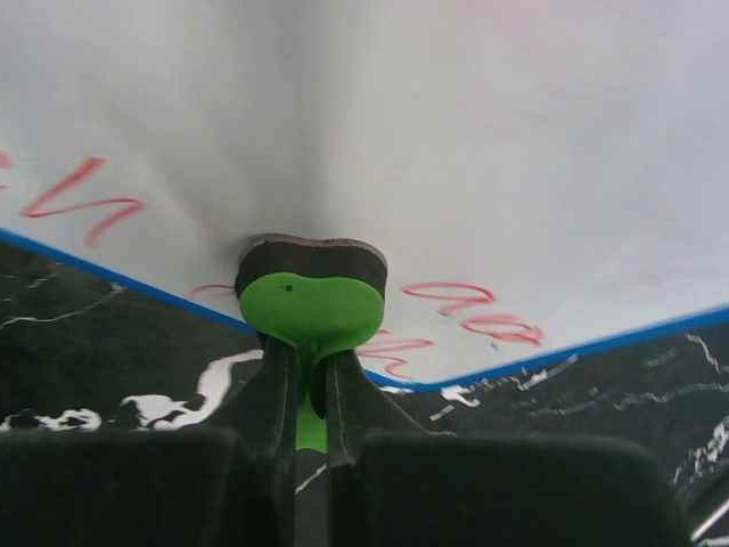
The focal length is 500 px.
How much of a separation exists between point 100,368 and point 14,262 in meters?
0.051

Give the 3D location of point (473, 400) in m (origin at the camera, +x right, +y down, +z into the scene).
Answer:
(0.049, 0.058, 0.230)

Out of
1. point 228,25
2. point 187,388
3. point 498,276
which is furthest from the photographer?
point 187,388

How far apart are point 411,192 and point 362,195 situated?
11 millimetres

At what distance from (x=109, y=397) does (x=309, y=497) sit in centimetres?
10.5

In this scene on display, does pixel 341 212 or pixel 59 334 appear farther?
pixel 59 334

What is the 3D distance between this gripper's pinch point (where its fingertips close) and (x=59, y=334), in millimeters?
97

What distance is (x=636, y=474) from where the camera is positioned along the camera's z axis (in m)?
0.034

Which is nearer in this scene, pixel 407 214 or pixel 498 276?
pixel 407 214

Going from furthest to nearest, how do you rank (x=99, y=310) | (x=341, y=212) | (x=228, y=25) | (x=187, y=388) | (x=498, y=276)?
(x=187, y=388), (x=99, y=310), (x=498, y=276), (x=341, y=212), (x=228, y=25)

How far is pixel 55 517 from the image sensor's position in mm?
29

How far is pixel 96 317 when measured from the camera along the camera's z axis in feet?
0.573

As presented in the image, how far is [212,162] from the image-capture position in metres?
0.105

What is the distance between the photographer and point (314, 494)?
0.761 ft

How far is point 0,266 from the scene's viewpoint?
0.160 metres

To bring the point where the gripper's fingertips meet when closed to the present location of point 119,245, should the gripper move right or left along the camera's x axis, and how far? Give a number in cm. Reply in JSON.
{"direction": "left", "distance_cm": 4.5}

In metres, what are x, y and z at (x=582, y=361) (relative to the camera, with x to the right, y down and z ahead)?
(0.098, 0.040, 0.232)

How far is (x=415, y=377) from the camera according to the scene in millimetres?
189

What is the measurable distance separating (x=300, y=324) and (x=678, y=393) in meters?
0.224

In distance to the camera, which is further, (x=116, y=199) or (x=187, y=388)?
(x=187, y=388)

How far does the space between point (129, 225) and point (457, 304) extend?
93 mm

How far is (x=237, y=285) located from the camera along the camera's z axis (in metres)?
0.114

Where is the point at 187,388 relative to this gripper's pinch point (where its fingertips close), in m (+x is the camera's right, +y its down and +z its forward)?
(-0.051, 0.028, 0.047)

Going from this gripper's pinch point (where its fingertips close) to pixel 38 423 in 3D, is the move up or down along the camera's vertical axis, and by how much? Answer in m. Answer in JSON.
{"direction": "down", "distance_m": 0.041}

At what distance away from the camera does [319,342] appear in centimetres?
12.0

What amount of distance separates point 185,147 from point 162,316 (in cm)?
9.6

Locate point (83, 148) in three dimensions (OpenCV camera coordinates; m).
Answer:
(-0.062, -0.027, 0.103)
